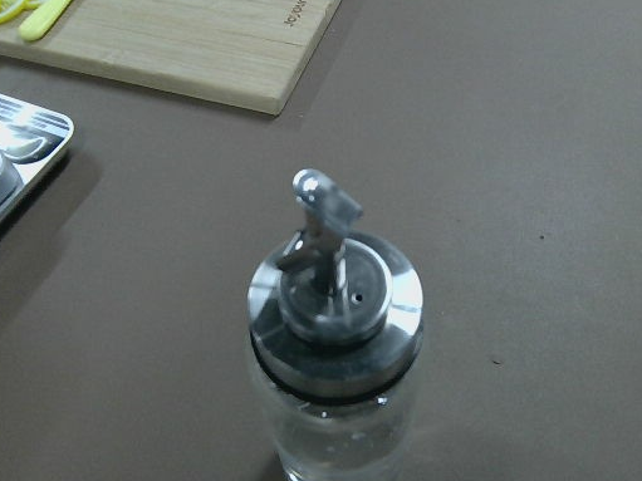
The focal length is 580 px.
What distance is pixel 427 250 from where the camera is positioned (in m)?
0.37

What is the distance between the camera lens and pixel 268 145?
42.8 centimetres

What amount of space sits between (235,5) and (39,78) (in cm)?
17.1

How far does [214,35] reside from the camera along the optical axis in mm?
477

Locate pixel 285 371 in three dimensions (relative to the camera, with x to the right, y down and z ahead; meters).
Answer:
(-0.010, 0.036, 0.160)

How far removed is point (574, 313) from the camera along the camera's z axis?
0.34 m

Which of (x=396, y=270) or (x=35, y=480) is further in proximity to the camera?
(x=35, y=480)

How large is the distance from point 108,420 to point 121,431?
1.0cm

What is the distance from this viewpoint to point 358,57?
0.48 meters

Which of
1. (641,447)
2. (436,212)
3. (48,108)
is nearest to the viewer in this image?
(641,447)

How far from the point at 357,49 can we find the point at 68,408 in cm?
34.3

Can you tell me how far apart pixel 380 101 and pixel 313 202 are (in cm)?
33.4

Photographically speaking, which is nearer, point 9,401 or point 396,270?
point 396,270

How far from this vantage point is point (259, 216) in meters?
0.39

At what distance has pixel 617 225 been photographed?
0.37 metres

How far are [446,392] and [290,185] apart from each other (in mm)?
176

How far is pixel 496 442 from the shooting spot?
30.0cm

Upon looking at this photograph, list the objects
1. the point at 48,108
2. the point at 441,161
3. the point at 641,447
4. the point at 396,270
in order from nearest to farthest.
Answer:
the point at 396,270, the point at 641,447, the point at 441,161, the point at 48,108

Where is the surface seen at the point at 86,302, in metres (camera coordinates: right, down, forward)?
(-0.143, 0.038, 0.360)

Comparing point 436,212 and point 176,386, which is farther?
point 436,212

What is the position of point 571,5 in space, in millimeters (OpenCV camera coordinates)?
(220, -207, 505)

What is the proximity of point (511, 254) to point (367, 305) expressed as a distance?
0.23m

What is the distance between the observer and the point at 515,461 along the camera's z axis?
11.56 inches
